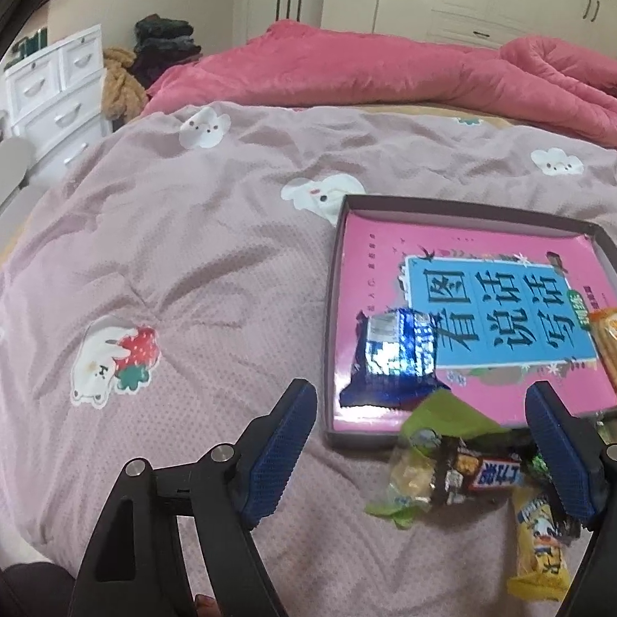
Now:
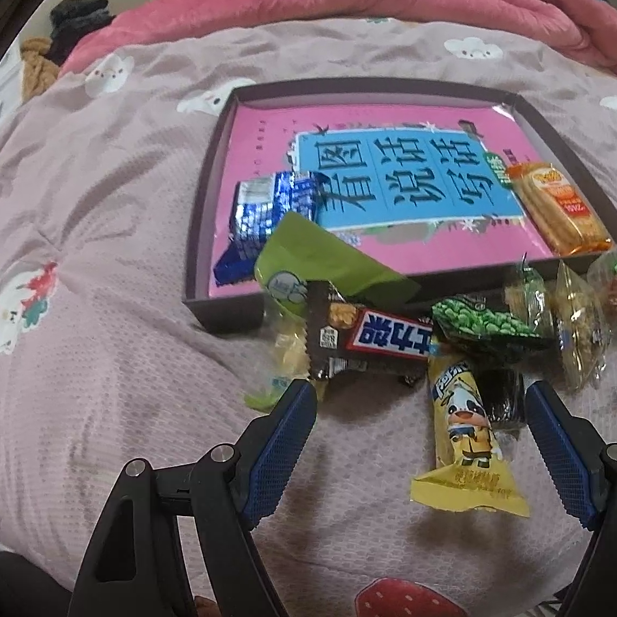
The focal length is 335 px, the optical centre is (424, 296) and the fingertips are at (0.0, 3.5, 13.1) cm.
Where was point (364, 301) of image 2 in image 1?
[476, 445]
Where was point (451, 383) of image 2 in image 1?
[535, 513]
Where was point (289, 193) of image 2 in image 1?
[413, 336]
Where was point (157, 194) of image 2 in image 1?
[270, 295]
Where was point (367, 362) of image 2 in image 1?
[477, 495]
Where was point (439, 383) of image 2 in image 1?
[524, 510]
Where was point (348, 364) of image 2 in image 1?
[466, 498]
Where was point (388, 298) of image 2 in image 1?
[492, 441]
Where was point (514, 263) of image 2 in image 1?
[589, 417]
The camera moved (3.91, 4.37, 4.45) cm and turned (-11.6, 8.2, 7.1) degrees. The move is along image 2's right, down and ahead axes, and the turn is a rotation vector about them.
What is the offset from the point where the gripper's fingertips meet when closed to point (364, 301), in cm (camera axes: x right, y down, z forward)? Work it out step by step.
Match in image 1: (476, 445)
Lens distortion: too large to triangulate
Depth ~ 15.3 cm
Right of the camera = (x - centre x) * depth / focal length = (364 - 424) * 15.3 / 335 = -2.7 cm
Down from the camera = (y - centre y) * depth / focal length = (301 - 296) * 15.3 / 335 = 0.2 cm
From the fingertips = (right, down, depth) - fingertips = (-2.7, 0.2, 15.3) - (0.0, 3.5, 13.1) = (-2.7, -3.3, 2.2) cm
Would the fingertips close on that exact spot? no
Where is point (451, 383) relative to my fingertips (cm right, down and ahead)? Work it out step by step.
Match in image 1: (535, 513)
Lens distortion: too large to triangulate
Depth ~ 13.3 cm
Right of the camera = (x - centre x) * depth / focal length = (451 - 424) * 13.3 / 335 = 1.1 cm
Down from the camera = (y - centre y) * depth / focal length = (383 - 296) * 13.3 / 335 = 3.5 cm
From the fingertips = (right, down, depth) - fingertips = (1.1, 3.5, 13.3) - (0.0, 3.5, 13.1) = (1.1, 0.0, 0.2) cm
Would the fingertips close on that exact spot? yes
